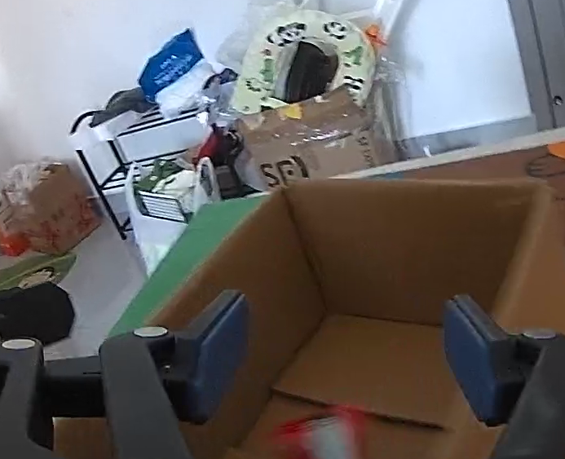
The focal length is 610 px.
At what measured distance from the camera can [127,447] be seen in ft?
0.22

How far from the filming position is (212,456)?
0.986 ft

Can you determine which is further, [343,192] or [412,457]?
[343,192]

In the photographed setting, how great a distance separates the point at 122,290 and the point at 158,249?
0.25 metres

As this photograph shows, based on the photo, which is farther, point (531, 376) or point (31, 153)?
point (31, 153)

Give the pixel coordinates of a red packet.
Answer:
[322,439]

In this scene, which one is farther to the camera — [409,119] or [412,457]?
[409,119]

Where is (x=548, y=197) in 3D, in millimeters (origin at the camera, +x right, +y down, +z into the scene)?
(116, -12, 249)

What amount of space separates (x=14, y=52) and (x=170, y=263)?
219.2 cm

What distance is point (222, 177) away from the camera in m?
2.06

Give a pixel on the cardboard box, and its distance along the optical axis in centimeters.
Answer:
(408,243), 31.6 centimeters

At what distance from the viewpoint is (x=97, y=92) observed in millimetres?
2307

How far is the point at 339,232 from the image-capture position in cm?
34.0

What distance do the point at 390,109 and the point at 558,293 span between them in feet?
5.65

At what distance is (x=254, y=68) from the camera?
1.65m

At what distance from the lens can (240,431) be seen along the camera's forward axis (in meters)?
0.32

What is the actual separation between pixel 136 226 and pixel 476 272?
1.78 metres

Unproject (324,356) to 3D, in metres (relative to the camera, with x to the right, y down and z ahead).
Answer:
(0.024, 0.075, 0.354)

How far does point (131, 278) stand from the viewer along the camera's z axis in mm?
2122
